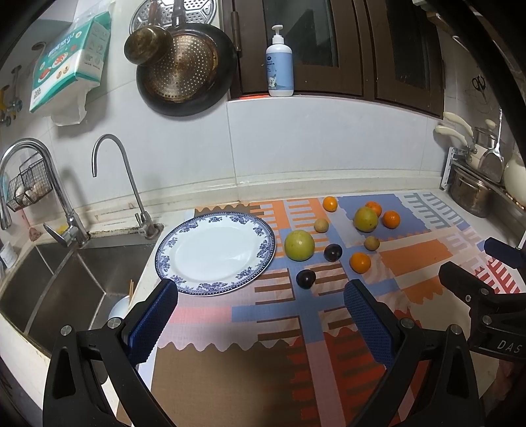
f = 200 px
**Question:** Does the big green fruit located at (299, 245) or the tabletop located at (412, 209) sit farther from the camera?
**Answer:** The tabletop.

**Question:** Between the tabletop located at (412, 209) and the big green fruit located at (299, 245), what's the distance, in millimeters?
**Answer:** Around 366 millimeters.

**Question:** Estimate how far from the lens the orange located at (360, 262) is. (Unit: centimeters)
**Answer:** Around 27.4 centimeters.

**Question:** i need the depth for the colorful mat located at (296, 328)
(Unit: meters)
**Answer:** Around 0.223 meters.

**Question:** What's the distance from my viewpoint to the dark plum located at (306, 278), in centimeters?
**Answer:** Around 26.7 centimeters.

